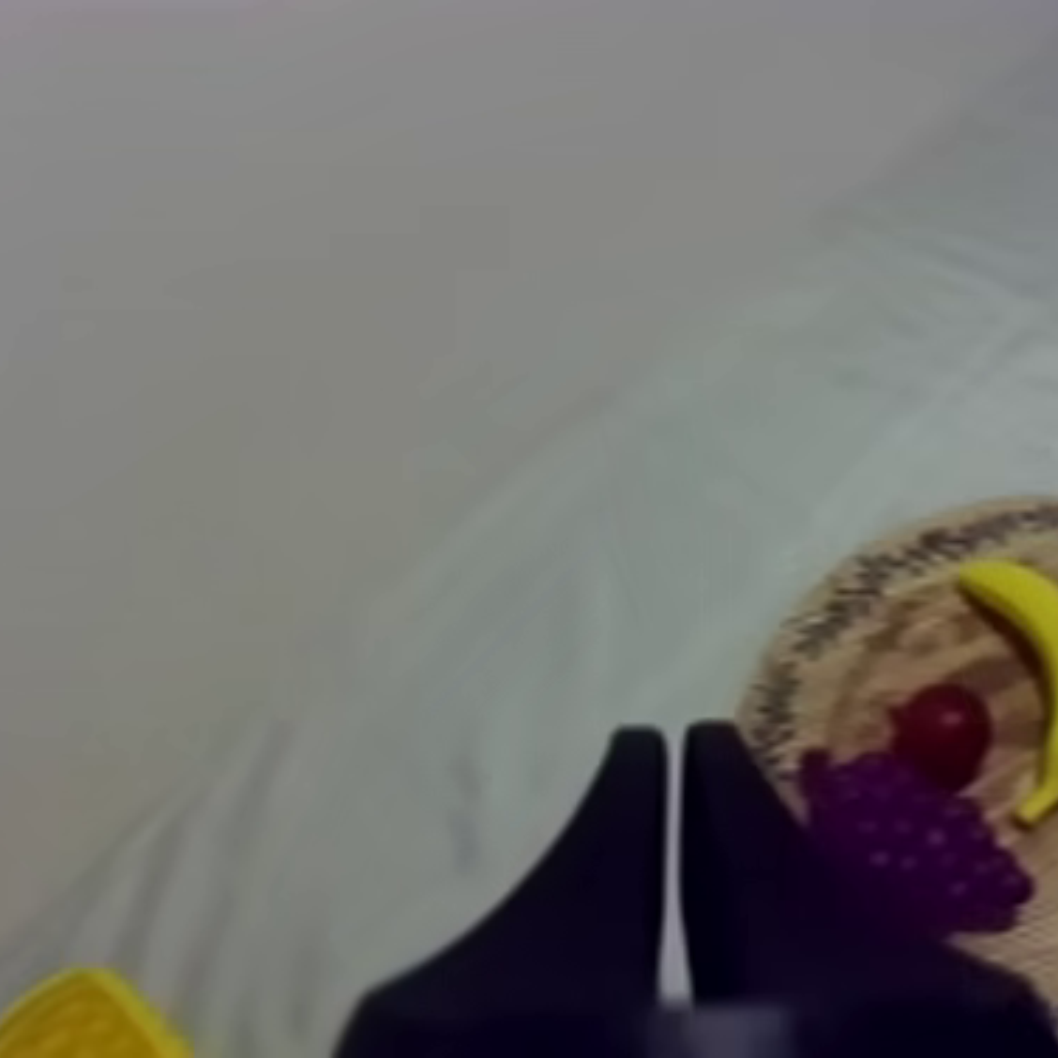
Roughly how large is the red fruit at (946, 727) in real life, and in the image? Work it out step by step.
True span ≈ 4.9 cm
Edges: (915, 770), (973, 693)
Span in pixels = √((973 - 915)² + (770 - 693)²) = 96 px
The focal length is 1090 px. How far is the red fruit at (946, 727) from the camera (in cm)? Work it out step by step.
Distance from the camera = focal length · true span / span in pixels = 1090 · 4.9 / 96 = 55.6 cm
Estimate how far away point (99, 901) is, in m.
0.65
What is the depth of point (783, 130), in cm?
79.8
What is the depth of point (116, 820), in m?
0.67
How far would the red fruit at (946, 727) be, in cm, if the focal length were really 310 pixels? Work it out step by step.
Distance from the camera = focal length · true span / span in pixels = 310 · 4.9 / 96 = 15.8 cm
